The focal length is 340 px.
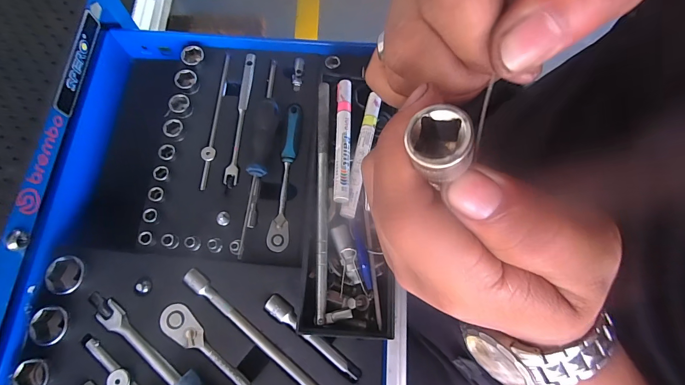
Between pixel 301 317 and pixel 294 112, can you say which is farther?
pixel 294 112

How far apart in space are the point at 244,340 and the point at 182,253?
11.9 cm

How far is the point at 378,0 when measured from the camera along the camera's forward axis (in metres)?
2.36

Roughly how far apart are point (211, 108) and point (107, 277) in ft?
0.77

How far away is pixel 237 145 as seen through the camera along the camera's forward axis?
419 mm

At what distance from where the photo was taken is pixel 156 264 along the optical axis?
370 millimetres

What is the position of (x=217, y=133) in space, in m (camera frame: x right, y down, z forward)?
(-0.159, -0.075, 0.421)

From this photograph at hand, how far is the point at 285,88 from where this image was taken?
1.461 ft

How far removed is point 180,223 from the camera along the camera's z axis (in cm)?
38.3

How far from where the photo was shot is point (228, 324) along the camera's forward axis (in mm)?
355

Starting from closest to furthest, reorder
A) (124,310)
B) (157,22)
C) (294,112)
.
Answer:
(124,310) → (294,112) → (157,22)

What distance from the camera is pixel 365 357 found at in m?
0.35

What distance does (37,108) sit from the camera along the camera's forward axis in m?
0.33

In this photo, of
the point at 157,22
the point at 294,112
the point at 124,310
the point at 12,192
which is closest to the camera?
the point at 12,192

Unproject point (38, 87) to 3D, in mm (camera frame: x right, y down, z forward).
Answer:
(-320, -111, 340)

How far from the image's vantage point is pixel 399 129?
0.360 feet

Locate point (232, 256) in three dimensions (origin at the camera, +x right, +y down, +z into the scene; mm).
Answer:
(-126, 73, 375)

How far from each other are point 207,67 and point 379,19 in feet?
7.18

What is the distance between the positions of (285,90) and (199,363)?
0.34 m

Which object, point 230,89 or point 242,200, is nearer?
point 242,200

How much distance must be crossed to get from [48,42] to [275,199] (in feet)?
0.98

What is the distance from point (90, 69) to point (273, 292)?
349 millimetres

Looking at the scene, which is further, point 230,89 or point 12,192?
point 230,89
